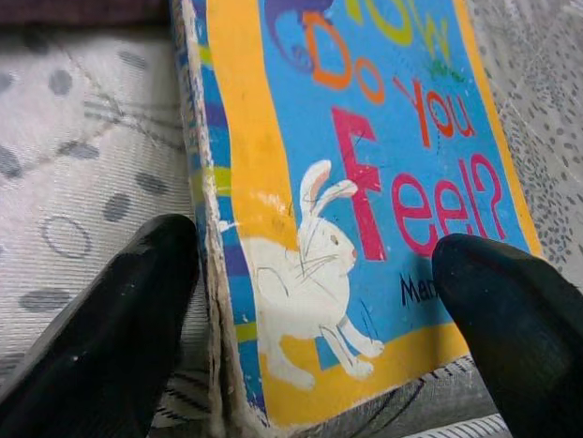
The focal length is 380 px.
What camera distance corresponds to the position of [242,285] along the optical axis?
2.94 inches

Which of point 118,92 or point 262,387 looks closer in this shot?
point 262,387

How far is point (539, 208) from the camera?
0.633 feet

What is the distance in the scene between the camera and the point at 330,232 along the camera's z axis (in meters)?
0.096

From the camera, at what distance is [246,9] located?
100mm

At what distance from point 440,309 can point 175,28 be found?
0.339 ft

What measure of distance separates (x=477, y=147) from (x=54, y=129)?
15.5cm

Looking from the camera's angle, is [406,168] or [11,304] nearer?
[11,304]

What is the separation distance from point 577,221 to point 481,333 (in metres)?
0.174

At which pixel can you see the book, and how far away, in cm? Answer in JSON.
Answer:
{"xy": [369, 193], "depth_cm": 11.0}

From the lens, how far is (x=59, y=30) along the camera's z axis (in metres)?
0.103

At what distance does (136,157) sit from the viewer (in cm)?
10.5

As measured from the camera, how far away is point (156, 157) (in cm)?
10.7

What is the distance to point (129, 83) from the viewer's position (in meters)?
0.109

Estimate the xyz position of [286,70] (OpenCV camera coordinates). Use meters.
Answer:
(-0.001, -0.040, 0.103)

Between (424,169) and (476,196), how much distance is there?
1.30 inches

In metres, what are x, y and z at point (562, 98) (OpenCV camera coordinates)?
(0.172, -0.076, 0.237)

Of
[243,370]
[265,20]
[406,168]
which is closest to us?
[243,370]
